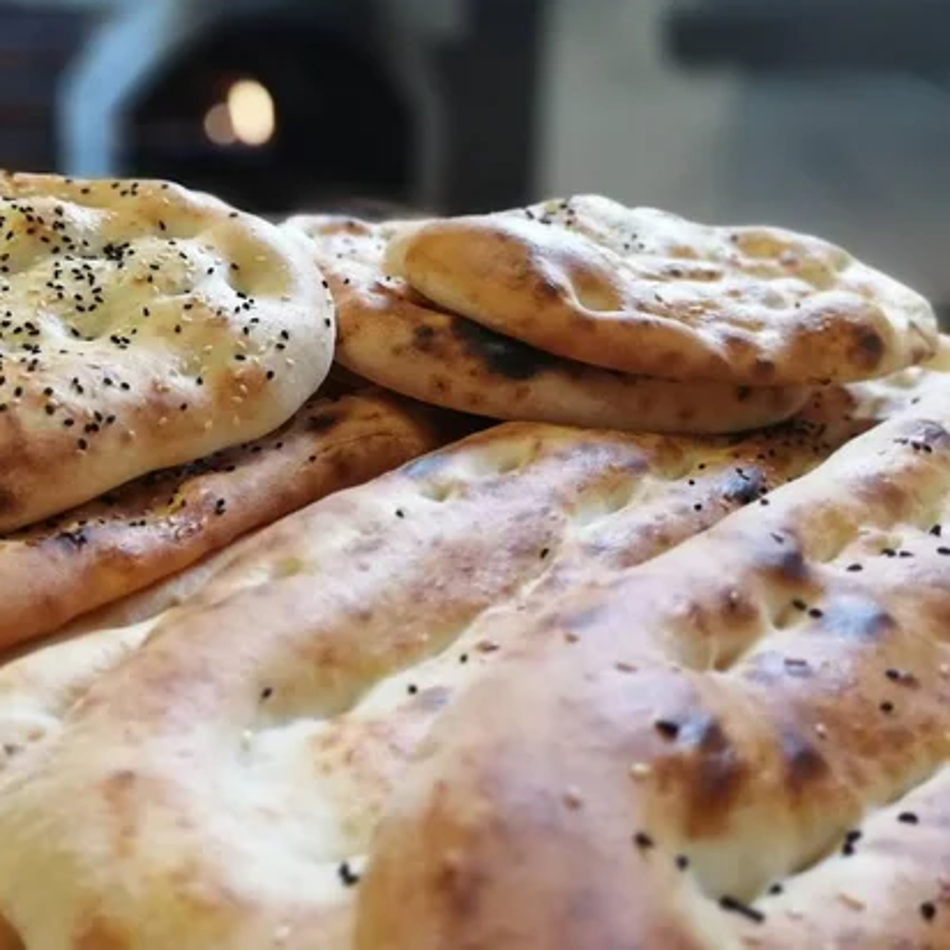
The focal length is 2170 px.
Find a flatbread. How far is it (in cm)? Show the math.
Location: (669, 293)
Opposite edges: (397, 252), (932, 335)
Size in the image = √((932 - 397)² + (335 - 252)²) = 541 px
Real size ≈ 21.0 cm
Distance = focal length × real size / size in the image = 2170 × 21.0 / 541 = 84.2 cm
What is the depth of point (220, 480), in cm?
79.5
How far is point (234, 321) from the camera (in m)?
0.82
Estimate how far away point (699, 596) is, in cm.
66.9
